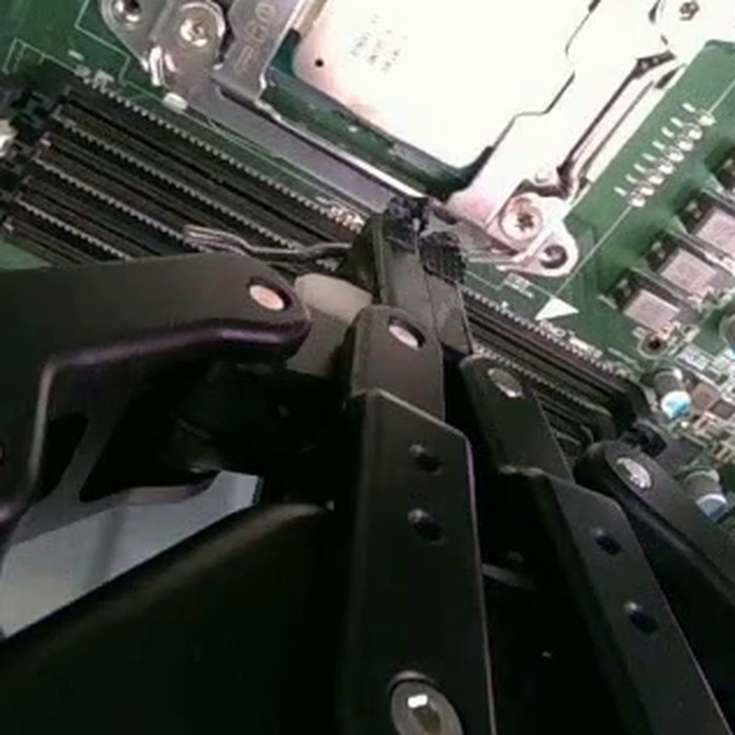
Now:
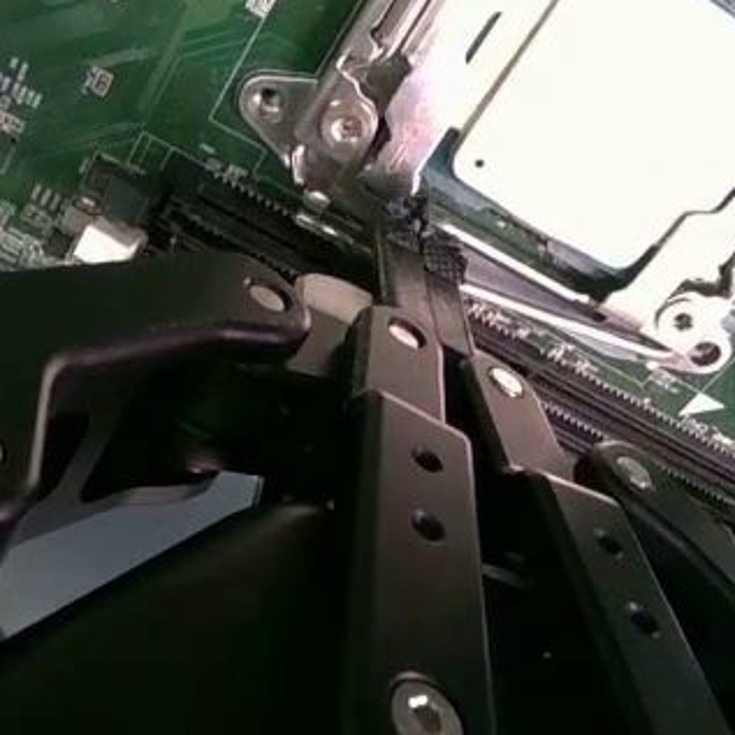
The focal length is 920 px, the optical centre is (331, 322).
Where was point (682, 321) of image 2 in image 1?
[524, 221]
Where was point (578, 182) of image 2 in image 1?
[412, 82]
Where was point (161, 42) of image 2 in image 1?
out of view
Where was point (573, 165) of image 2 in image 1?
[406, 66]
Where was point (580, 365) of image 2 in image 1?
hidden
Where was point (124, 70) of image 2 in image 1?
out of view
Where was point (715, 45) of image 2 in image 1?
out of view
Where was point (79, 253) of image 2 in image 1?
out of view
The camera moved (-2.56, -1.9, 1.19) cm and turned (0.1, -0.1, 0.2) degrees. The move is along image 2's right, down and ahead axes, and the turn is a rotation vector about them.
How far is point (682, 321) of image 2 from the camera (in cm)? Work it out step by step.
Match in image 1: (524, 221)
Lens distortion: small
Corrected for the turn = (524, 221) rotated by (-0.1, 0.1, -0.2) degrees = (525, 222)
Shift in x = 525 - 682 = -157 px
Pixels from centre = 525 - 331 = 194 px
Depth = (focal length * move right - pixels from centre * move ahead) / shift = (920 * (-2.56) - 194 * 1.19) / (-157) = (-2355.2 - 230.86) / (-157) = -2586.06 / (-157) = 16.5 cm
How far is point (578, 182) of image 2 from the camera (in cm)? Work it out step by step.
Match in image 1: (412, 82)
Lens distortion: small
Corrected for the turn = (412, 82) rotated by (-0.1, 0.1, -0.2) degrees = (413, 83)
Shift in x = 413 - 578 = -165 px
Pixels from centre = 413 - 331 = 82 px
Depth = (focal length * move right - pixels from centre * move ahead) / shift = (920 * (-2.56) - 82 * 1.19) / (-165) = (-2355.2 - 97.58) / (-165) = -2452.78 / (-165) = 14.9 cm
